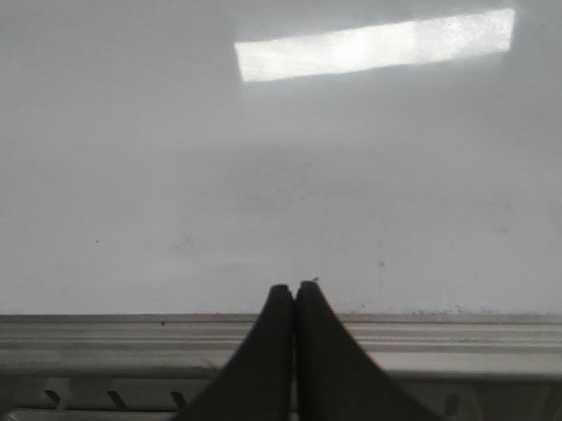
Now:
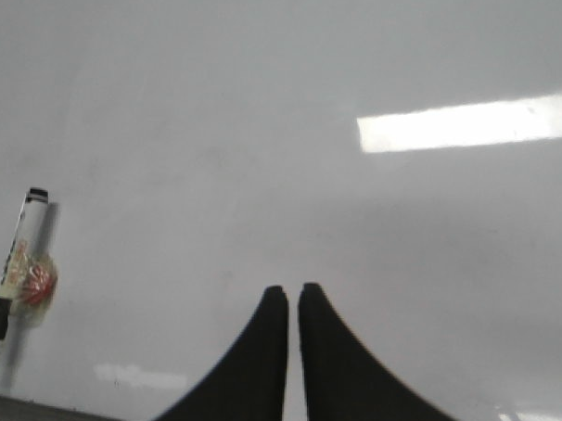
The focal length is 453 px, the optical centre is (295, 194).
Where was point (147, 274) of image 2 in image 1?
out of view
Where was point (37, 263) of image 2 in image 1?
out of view
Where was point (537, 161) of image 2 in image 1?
out of view
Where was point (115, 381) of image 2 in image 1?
out of view
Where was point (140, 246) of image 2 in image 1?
out of view
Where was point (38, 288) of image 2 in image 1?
out of view
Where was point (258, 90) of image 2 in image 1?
out of view
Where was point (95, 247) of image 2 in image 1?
out of view
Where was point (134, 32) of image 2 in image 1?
out of view
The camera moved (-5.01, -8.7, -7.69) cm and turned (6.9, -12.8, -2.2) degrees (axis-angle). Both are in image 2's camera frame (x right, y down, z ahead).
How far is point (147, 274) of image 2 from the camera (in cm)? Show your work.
Match in image 1: out of view, so can't triangulate
Depth by eye ≈ 31.2 cm
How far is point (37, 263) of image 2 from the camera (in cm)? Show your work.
Match in image 1: out of view, so can't triangulate
Depth by eye ≈ 34.0 cm
